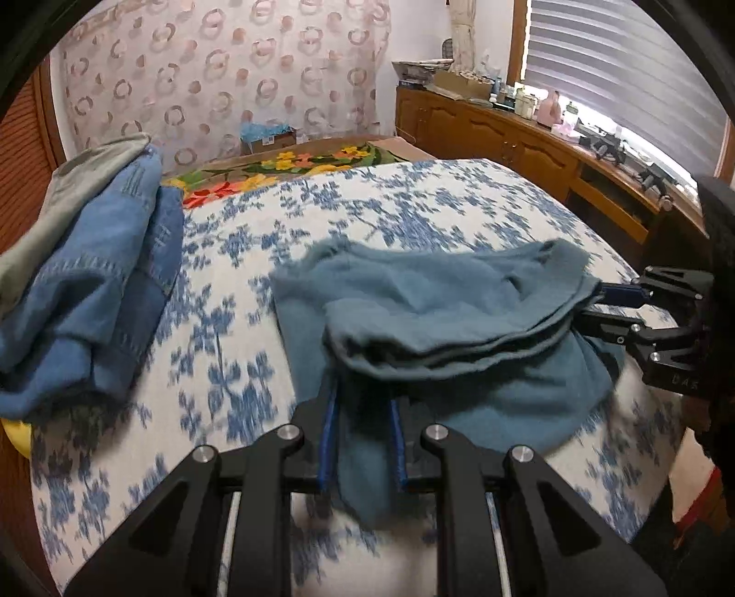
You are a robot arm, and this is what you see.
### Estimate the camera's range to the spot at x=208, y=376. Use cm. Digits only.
15.1

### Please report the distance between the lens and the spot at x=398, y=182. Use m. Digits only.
0.322

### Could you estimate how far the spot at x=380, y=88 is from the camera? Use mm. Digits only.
1673

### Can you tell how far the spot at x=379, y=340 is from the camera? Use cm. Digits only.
9.7

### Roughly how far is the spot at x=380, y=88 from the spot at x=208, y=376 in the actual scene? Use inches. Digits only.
89.7

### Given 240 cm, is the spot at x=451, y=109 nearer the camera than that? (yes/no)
Yes.

